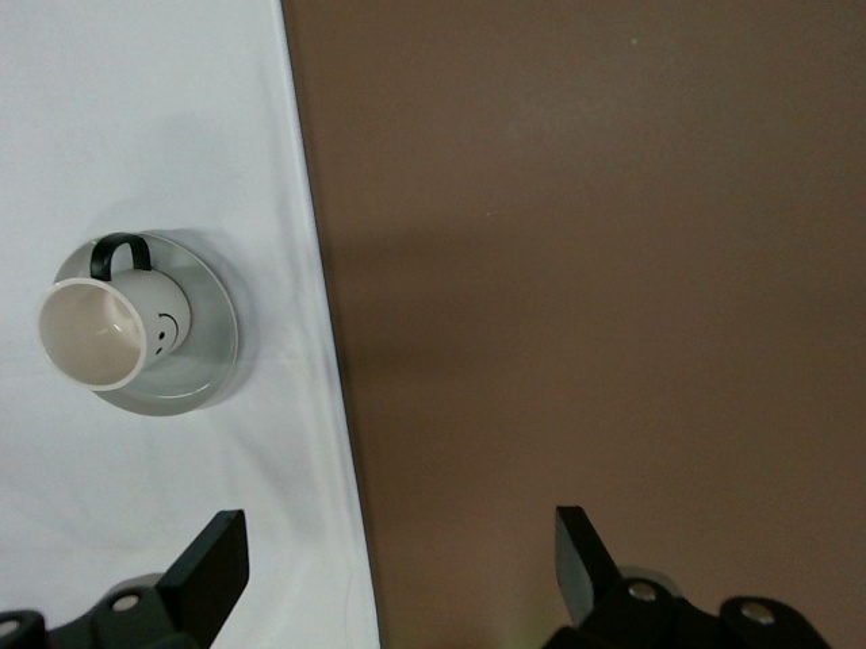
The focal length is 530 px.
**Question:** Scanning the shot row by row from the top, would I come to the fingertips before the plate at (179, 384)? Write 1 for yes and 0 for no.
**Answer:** 0.

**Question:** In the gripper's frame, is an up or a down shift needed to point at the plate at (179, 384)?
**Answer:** In the gripper frame, pointing straight at the plate at (179, 384) requires the gripper to move down.

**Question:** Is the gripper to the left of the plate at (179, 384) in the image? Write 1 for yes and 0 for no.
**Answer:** 0

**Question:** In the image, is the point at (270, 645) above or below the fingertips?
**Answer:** The point at (270, 645) appears below the fingertips in the image.

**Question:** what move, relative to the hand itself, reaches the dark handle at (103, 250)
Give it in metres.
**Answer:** The fingertips need to go 0.26 m to the left, 0.09 m up and 0.27 m forward.

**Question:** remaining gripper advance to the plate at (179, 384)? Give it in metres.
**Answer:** 0.36 m from the fingertips.

